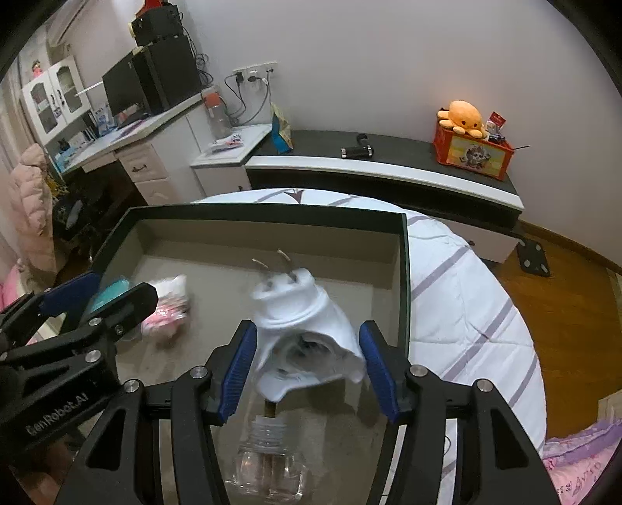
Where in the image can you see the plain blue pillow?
No plain blue pillow in this image
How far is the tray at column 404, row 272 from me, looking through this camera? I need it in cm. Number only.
13.0
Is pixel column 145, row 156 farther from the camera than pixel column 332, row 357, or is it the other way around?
pixel column 145, row 156
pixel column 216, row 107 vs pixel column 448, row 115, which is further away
pixel column 216, row 107
